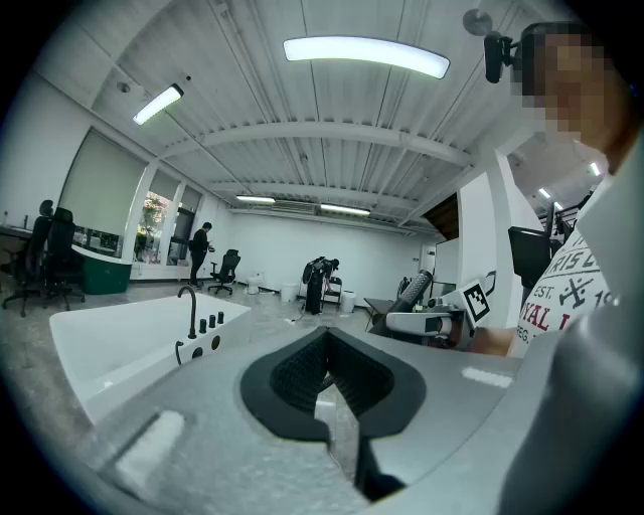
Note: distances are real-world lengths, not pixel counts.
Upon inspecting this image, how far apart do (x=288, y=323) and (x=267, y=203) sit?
12.139 feet

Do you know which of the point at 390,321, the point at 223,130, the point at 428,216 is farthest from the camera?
the point at 428,216

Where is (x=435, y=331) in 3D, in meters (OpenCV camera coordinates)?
(0.162, 0.114, 0.176)

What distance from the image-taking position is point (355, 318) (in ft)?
11.348

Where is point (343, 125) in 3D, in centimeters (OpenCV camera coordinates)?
(24.8, -158.8, 153.5)

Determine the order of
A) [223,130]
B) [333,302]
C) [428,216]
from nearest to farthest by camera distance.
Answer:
[223,130], [428,216], [333,302]

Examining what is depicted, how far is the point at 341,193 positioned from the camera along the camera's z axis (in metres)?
3.219

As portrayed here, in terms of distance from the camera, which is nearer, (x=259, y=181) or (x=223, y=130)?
(x=223, y=130)

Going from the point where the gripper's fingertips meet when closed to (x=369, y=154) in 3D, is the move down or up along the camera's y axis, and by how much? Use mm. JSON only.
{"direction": "up", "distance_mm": 1578}

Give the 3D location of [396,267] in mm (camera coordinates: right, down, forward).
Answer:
(2327, 435, 4520)

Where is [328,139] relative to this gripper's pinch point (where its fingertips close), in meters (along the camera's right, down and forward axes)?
(0.064, -1.709, 1.780)

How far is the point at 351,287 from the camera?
4535 millimetres

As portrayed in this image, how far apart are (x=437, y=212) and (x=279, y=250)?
4508 millimetres

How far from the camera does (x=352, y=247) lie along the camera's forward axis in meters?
4.642

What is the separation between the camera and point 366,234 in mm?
4659

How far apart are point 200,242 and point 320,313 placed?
11.377ft

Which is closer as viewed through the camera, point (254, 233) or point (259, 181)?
point (259, 181)

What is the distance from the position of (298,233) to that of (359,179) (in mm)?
2637

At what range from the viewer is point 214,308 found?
49.34 inches

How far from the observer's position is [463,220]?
1811 millimetres

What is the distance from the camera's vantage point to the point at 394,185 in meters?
2.703

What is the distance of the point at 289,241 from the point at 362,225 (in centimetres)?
233.2

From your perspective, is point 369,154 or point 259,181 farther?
point 259,181

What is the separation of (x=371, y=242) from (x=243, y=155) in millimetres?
4086

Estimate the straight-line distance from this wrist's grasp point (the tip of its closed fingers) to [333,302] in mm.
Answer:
4627

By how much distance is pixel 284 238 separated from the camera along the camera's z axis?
477.0 cm

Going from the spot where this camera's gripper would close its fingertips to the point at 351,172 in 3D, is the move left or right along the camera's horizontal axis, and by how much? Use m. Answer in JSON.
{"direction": "right", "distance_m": 0.514}
